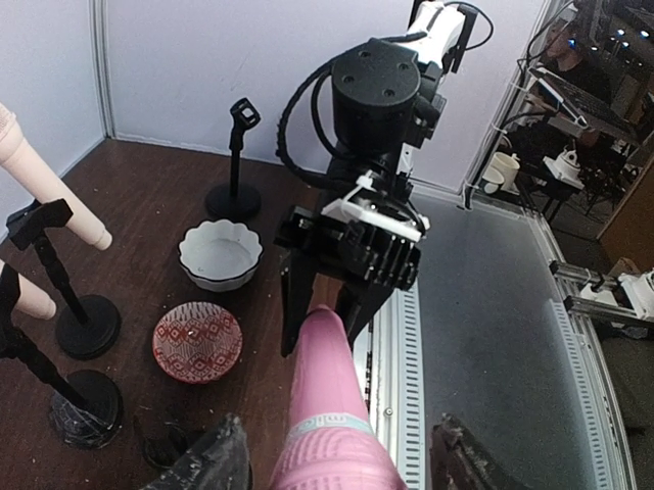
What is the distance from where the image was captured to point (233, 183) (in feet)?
2.08

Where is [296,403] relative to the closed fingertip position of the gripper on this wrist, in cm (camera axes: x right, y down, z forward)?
(-1.7, 0.8, 3.9)

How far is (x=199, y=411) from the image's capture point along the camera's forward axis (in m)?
0.39

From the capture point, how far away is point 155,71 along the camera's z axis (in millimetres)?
710

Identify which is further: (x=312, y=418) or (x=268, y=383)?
(x=268, y=383)

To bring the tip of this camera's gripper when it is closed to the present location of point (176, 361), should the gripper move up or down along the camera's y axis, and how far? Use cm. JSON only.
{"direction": "down", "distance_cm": 8.8}

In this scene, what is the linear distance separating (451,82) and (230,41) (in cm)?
50.9

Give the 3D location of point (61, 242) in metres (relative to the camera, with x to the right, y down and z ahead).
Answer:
(-0.520, -0.024, 0.510)

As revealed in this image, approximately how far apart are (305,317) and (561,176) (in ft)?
4.27

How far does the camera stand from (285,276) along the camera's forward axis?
0.773 ft

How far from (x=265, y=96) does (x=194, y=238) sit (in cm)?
41.7

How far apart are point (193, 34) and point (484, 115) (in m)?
0.71

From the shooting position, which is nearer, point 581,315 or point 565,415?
point 565,415

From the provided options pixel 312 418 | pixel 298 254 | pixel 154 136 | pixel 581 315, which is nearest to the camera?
pixel 312 418

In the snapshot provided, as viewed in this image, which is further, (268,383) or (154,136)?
(154,136)

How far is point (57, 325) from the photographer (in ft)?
1.28

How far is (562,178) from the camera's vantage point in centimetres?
111.8

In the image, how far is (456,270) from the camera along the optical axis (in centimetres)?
66.2

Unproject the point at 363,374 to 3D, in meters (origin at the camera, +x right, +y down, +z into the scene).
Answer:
(0.039, 0.171, 0.474)

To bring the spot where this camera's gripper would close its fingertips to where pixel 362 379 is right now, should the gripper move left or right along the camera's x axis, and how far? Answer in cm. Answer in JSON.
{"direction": "right", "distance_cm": 3.6}

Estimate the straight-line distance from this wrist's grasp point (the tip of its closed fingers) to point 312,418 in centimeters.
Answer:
2.2

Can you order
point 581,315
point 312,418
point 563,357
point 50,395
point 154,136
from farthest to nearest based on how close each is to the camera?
point 154,136, point 581,315, point 563,357, point 50,395, point 312,418

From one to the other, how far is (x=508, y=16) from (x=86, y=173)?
1.02 metres

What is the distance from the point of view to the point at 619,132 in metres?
0.56

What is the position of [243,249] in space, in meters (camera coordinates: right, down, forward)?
(-0.160, -0.010, 0.580)

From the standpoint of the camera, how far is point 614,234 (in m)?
2.33

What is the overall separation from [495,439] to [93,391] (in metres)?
0.56
